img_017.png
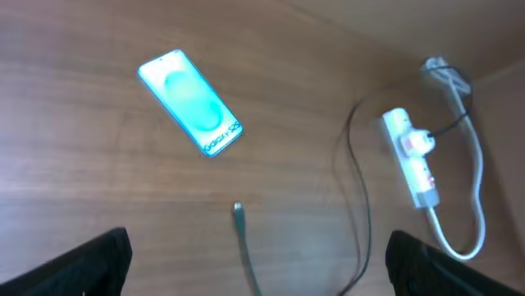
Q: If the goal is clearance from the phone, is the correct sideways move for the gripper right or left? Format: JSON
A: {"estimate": "right"}
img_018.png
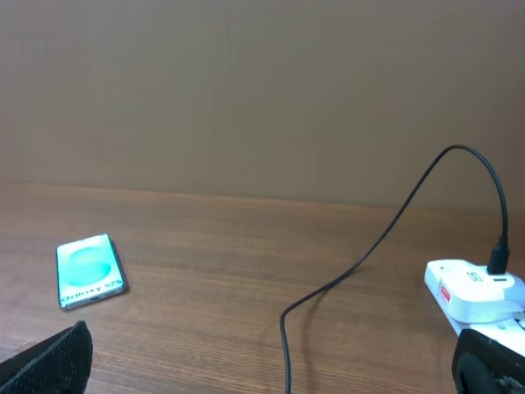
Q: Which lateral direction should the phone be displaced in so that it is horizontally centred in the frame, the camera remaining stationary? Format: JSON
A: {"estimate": "right"}
